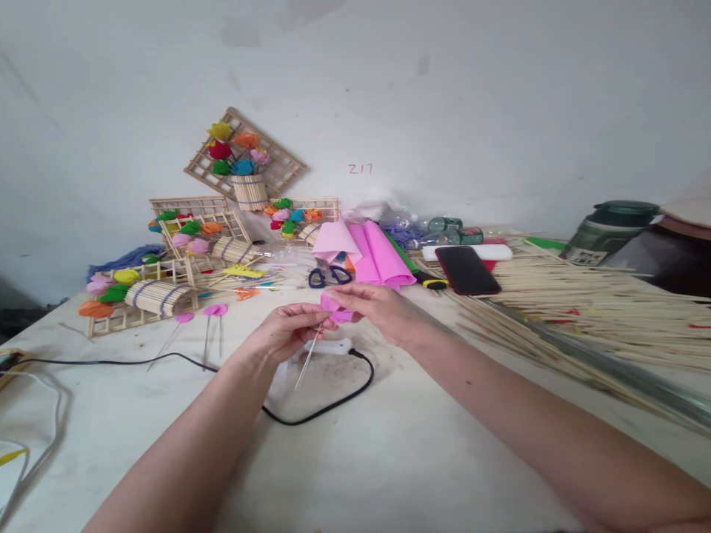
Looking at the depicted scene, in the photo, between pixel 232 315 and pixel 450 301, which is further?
pixel 450 301

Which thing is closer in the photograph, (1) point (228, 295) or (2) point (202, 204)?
(1) point (228, 295)

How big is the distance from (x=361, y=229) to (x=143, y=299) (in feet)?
1.720

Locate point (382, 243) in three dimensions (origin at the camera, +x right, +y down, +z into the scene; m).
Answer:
(0.062, -0.075, 0.581)

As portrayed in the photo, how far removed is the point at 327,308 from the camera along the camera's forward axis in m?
0.284

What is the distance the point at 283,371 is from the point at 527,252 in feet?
2.195

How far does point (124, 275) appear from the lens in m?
0.411

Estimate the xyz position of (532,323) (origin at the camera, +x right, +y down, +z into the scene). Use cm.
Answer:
(27.6, 12.1, 42.6)

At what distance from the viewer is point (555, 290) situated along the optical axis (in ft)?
1.607

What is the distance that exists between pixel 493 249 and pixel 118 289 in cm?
78.3

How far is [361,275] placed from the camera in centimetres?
49.7

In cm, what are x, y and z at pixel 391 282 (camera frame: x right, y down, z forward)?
(6.9, 4.4, 48.7)

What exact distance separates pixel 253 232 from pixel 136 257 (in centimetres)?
35.3

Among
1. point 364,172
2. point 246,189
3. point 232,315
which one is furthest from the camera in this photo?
point 364,172

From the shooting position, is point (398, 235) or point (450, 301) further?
point (398, 235)

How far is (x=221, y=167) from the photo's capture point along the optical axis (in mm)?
492

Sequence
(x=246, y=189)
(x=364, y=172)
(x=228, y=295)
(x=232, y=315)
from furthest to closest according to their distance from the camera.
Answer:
(x=364, y=172) > (x=246, y=189) > (x=228, y=295) > (x=232, y=315)

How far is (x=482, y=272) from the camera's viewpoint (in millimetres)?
520

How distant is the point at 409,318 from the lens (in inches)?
9.81

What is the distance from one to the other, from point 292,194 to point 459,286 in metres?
0.508

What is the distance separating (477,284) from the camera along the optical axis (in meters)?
0.497

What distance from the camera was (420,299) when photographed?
0.479 metres

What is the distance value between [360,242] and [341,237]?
61 millimetres
